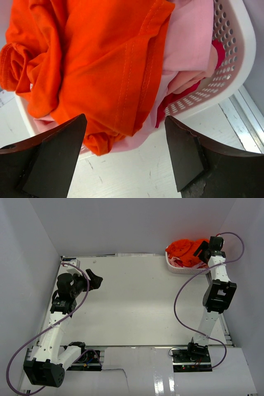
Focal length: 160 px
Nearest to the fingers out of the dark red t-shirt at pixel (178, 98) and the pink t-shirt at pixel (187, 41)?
When the dark red t-shirt at pixel (178, 98) and the pink t-shirt at pixel (187, 41) are compared by distance to the fingertips, the closer is the pink t-shirt.
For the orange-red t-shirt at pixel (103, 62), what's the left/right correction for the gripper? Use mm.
With respect to the gripper tips, the lateral displacement of the orange-red t-shirt at pixel (103, 62) is 22 mm left.
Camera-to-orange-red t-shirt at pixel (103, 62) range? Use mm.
The depth of the orange-red t-shirt at pixel (103, 62) is 160 mm.
